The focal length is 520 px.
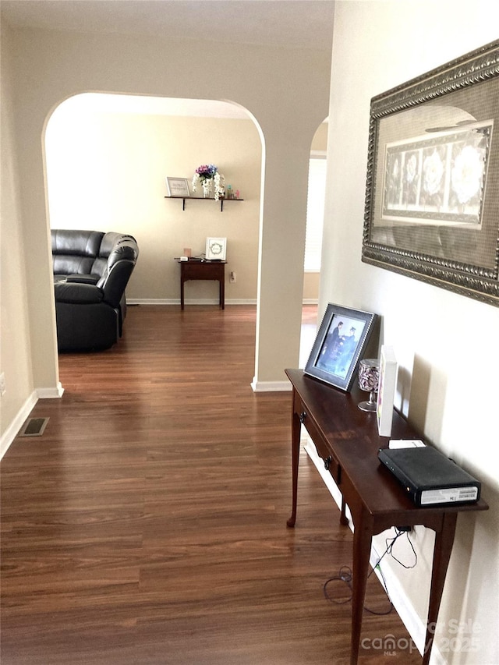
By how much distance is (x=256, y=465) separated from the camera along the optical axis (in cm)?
295

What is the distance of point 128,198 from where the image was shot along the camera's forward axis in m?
7.00

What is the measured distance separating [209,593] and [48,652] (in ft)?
1.91

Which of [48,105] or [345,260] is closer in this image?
[345,260]

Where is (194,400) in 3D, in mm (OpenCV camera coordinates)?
(-411, 507, 3891)

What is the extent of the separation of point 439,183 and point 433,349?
516mm

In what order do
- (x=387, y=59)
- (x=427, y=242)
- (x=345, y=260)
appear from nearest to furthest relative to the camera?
(x=427, y=242) → (x=387, y=59) → (x=345, y=260)

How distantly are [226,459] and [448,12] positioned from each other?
2.35 metres

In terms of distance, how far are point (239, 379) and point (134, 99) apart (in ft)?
11.9

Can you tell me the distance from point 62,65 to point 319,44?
170 centimetres

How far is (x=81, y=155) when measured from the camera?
6.81 metres

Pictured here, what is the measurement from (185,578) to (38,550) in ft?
2.16

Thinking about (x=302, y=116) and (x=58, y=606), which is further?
(x=302, y=116)

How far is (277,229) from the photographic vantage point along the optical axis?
3836mm

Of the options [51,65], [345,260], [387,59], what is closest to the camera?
[387,59]

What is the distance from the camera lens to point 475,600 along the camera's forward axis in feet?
4.76

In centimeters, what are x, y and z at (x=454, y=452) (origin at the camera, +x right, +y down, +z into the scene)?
(62, 36, 157)

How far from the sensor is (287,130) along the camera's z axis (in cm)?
371

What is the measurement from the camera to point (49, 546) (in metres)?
2.24

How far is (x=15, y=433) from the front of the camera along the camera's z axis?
10.6 ft

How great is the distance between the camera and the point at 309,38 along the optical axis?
11.1 ft

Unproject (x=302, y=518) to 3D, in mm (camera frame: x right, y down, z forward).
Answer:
(255, 885, 2482)

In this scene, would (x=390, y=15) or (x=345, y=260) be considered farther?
(x=345, y=260)
